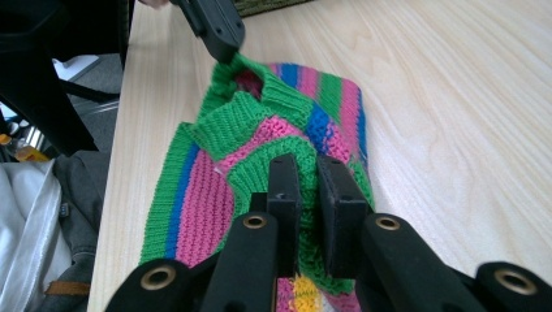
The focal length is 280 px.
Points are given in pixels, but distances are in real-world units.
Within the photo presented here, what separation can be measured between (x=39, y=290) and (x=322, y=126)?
30.6cm

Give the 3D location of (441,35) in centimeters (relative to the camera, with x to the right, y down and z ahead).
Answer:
(15.7, -11.4, 26.6)

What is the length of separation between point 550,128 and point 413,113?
87 mm

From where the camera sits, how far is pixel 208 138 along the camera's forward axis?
16.4cm

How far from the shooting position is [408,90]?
233mm

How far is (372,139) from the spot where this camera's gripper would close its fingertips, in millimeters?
119

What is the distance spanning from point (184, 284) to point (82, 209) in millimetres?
346

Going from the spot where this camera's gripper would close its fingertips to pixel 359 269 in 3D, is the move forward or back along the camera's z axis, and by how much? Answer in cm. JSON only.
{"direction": "back", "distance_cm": 3.9}

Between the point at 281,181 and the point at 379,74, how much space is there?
20.4cm

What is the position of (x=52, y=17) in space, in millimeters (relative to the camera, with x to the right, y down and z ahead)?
(-263, -164, 332)

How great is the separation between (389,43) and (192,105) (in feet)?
0.648

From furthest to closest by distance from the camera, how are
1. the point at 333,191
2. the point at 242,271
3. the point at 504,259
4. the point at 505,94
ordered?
the point at 505,94, the point at 504,259, the point at 333,191, the point at 242,271

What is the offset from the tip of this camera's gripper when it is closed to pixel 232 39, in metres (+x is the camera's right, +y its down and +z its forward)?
(-0.032, -0.070, 0.041)

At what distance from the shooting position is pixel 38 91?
0.396 meters

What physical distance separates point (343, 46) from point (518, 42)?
15.0 cm

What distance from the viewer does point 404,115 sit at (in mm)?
220

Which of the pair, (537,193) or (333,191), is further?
(537,193)

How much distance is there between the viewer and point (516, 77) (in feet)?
0.735

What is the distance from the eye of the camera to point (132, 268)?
0.183m

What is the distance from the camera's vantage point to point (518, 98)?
21.2 cm

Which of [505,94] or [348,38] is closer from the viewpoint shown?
[505,94]

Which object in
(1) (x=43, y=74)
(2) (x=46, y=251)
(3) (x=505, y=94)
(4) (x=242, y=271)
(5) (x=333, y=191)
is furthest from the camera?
(1) (x=43, y=74)

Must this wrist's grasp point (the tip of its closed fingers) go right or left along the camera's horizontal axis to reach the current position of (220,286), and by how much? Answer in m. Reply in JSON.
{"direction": "left", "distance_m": 0.018}

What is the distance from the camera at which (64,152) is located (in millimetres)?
486

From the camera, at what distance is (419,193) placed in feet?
0.599

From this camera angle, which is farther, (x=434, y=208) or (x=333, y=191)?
(x=434, y=208)

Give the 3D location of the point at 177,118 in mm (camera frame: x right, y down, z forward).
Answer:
(-89, -34, 256)
